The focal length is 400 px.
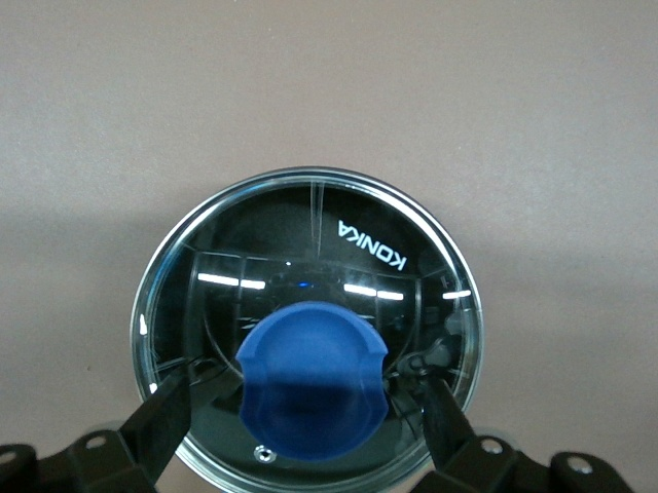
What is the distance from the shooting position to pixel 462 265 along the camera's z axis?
0.186 m

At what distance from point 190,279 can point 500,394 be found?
0.236m

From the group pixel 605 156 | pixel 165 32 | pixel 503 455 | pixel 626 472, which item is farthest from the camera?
pixel 626 472

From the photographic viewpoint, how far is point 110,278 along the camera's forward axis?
27.0 cm

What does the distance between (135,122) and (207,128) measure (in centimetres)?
4.7

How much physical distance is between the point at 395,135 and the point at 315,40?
0.268 feet

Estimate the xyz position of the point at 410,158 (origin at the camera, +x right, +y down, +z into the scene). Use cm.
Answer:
(5.4, -6.3, 27.3)

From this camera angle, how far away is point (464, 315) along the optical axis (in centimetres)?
18.9

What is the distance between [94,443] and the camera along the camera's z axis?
0.103 metres

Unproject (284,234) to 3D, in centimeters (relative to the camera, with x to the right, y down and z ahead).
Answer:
(-2.4, -0.8, 20.0)

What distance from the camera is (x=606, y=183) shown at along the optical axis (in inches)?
11.12

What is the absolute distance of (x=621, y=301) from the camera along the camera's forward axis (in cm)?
29.2

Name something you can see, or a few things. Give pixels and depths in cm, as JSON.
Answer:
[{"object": "lid knob", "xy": [313, 381], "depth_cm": 14.9}]

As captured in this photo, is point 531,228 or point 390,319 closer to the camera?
point 390,319

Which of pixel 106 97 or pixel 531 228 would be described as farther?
pixel 531 228

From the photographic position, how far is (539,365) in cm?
29.3

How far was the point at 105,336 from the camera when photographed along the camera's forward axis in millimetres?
274

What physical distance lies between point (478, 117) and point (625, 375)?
22.2cm
